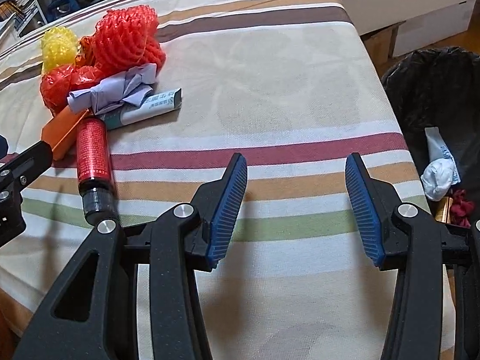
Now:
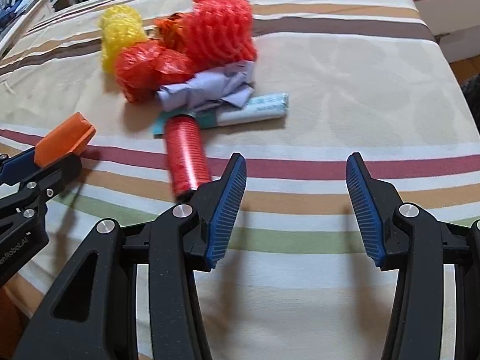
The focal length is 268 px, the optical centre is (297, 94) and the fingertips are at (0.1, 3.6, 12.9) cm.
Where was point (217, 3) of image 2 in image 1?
[115, 16]
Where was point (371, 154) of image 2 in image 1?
[256, 140]
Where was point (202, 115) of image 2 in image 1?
[109, 117]
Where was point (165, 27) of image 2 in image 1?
[84, 43]
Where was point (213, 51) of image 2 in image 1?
[116, 59]
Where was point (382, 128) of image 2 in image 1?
[271, 114]
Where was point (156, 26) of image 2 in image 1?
[80, 43]
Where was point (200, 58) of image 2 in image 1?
[107, 67]
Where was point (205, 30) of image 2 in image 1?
[107, 42]
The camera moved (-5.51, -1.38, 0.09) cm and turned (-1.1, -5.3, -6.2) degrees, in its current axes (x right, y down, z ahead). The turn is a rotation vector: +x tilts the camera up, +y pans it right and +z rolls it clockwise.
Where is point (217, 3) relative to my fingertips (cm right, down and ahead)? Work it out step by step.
In image 1: (115, 16)
Lens distortion: too large to triangulate
Estimated depth ≈ 16.1 cm
Right of the camera ≈ -5.2 cm
Down from the camera ≈ -5.9 cm
From the fingertips = (right, down, depth) − fingertips = (-5.2, -5.9, 16.1) − (0.1, 3.6, 12.9) = (-5.3, -9.5, 3.2) cm
Between the fingers? no
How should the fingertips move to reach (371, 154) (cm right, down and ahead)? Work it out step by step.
In image 1: (256, 140)
Lens distortion: small
With the camera's turn undone = (256, 140) rotated by (1.1, 5.3, 6.2) degrees = (277, 131)
Parallax in x = 277 − 371 = -94 px
Pixels from centre = 277 − 297 = -20 px
Depth = (focal length × move right − pixels from centre × move ahead) / parallax = (268 × (-5.51) − (-20) × 0.09) / (-94) = (-1476.68 − (-1.8)) / (-94) = -1474.88 / (-94) = 15.7 cm
Right of the camera ≈ 4.6 cm
Down from the camera ≈ 3.7 cm
From the fingertips = (right, down, depth) − fingertips = (4.6, 3.7, 15.7) − (0.1, 3.6, 12.9) = (4.5, 0.1, 2.8) cm
Between the fingers? no
